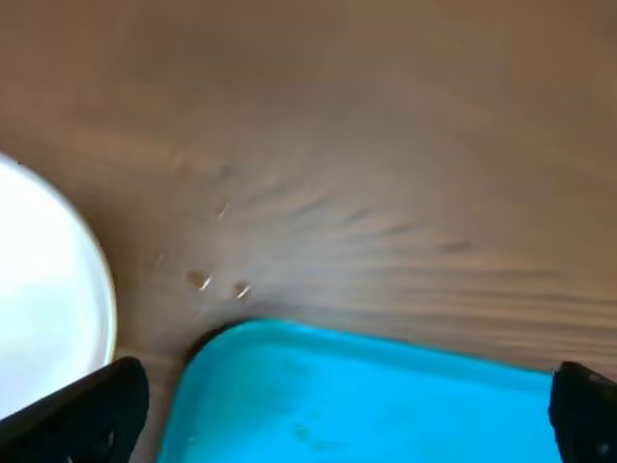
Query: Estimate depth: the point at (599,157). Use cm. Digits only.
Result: 36.9
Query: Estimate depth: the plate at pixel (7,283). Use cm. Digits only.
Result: 23.7
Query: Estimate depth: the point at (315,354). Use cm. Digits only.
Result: 27.2
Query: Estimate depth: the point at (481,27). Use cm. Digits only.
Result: 35.8
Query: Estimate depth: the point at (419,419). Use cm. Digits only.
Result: 28.2
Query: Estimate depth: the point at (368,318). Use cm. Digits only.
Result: 28.8
